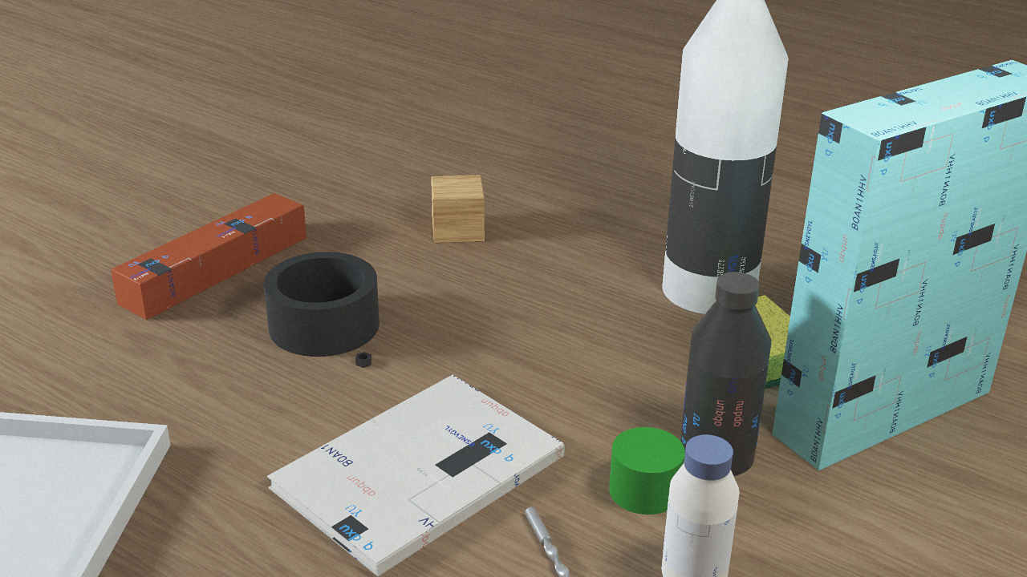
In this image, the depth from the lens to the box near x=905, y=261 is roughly 865 millimetres.
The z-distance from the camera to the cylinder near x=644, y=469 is 870 millimetres.
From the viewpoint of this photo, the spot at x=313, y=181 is 1339 millimetres away.
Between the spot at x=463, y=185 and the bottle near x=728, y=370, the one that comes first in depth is the bottle near x=728, y=370.
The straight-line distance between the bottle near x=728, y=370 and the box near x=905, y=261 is 146 millimetres.
